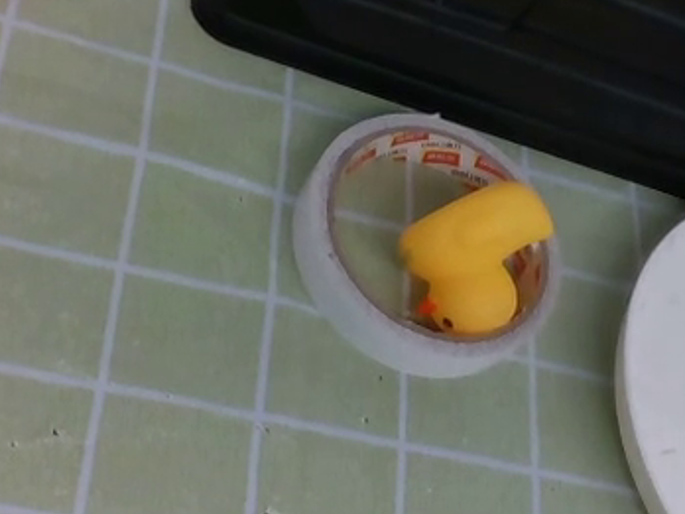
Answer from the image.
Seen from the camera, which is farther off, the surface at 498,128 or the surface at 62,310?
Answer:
the surface at 498,128
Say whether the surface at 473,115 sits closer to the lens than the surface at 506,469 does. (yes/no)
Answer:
no
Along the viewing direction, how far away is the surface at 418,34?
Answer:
approximately 0.443 metres
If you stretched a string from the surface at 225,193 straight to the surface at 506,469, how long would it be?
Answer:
approximately 0.135 metres
